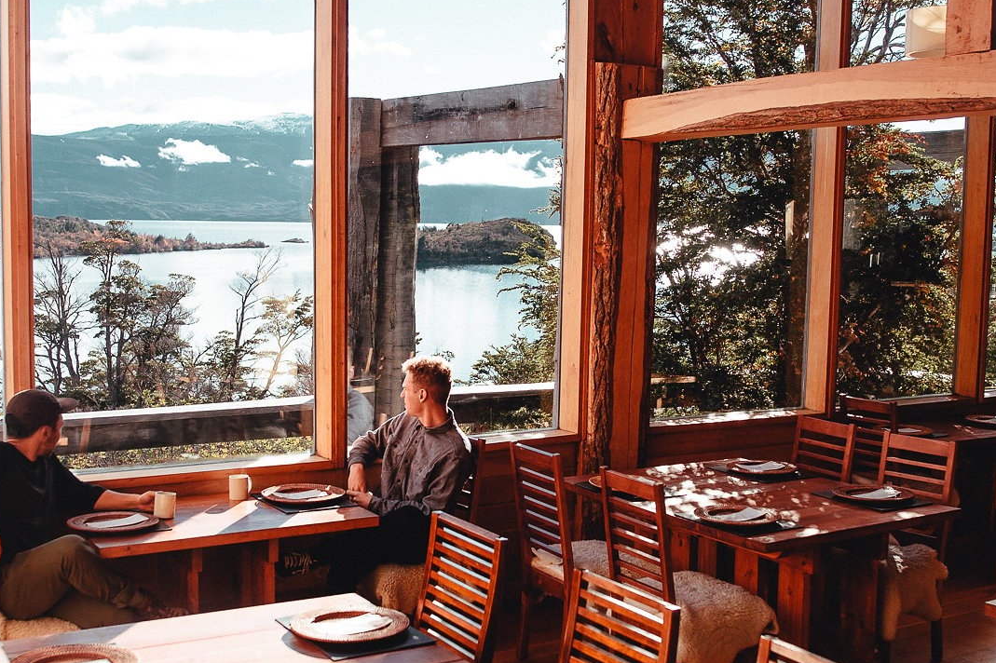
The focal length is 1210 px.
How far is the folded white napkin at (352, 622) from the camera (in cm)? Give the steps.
Endpoints: (311, 623), (392, 622)
Actual span ≈ 21.4 cm
Span in the image = sqrt((392 - 311)^2 + (623 - 622)^2) = 81 px
Depth = focal length * actual span / span in the image = 1210 * 21.4 / 81 = 319.7 cm
